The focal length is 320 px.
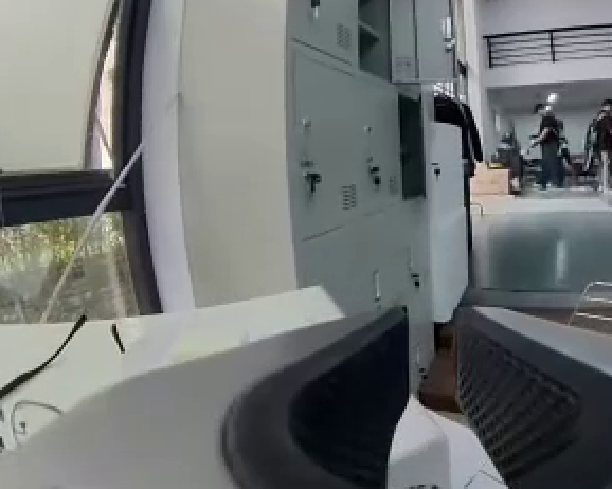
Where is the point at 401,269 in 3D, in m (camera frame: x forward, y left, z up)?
(1.171, -0.341, -0.103)

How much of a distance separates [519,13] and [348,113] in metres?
4.721

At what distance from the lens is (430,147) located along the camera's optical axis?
43.09 inches

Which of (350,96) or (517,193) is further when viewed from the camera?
(517,193)

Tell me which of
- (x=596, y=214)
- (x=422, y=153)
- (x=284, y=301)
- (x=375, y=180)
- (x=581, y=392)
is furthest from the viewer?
(x=596, y=214)

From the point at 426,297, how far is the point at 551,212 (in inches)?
107.07

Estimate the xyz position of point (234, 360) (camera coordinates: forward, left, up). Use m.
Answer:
(0.083, 0.018, -0.028)

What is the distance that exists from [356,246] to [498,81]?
441.1 cm

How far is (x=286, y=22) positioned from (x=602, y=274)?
2.238 metres

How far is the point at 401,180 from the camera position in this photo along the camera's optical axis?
1123 millimetres

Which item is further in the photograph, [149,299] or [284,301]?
[149,299]

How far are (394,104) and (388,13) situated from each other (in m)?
0.356

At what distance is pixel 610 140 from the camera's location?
111.89 inches

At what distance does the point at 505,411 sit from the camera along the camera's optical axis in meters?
0.073

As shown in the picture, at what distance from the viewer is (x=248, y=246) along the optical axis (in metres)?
0.800

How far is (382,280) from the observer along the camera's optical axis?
3.434 ft

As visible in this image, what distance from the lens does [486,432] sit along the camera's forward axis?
8.4cm

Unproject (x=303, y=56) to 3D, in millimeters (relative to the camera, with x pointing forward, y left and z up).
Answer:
(649, 27, 411)

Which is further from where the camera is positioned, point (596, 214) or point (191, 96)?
point (596, 214)

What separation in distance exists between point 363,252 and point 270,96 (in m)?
0.502

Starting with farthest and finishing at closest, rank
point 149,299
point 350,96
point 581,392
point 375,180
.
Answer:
point 149,299, point 375,180, point 350,96, point 581,392

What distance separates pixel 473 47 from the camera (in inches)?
137.03

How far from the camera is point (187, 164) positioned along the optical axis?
899 mm
